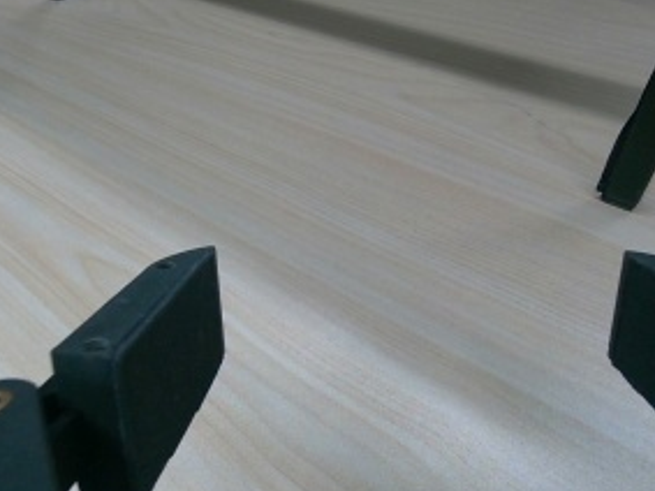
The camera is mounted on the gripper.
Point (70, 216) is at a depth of 201 mm.
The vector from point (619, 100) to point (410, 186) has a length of 122 mm.
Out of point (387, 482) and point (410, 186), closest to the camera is point (387, 482).
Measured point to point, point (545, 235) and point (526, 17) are 205 mm apart.
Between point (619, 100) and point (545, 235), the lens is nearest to point (545, 235).
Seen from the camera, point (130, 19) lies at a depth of 348 mm.
